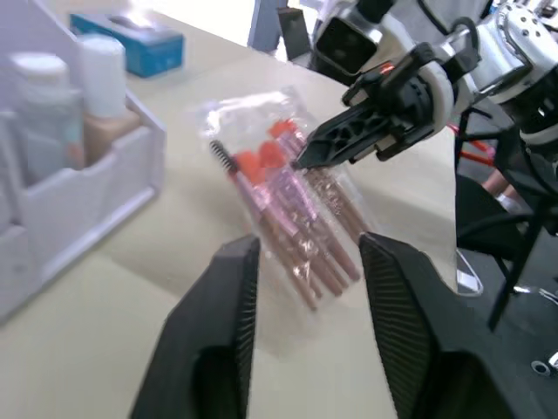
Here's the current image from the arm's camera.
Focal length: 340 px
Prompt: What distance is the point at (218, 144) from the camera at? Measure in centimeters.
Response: 20.8 centimeters

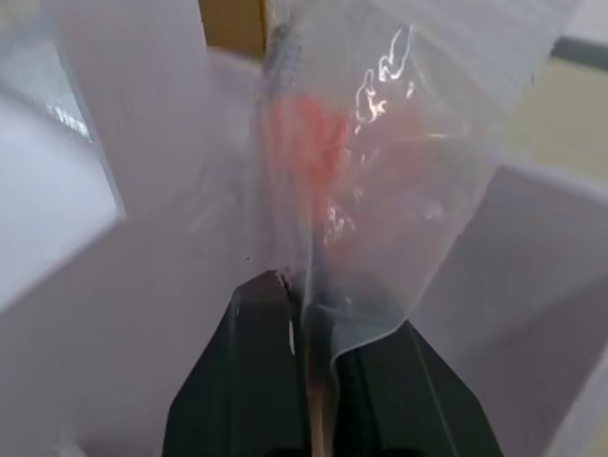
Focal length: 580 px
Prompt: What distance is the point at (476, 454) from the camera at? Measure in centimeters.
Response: 6.3 centimeters

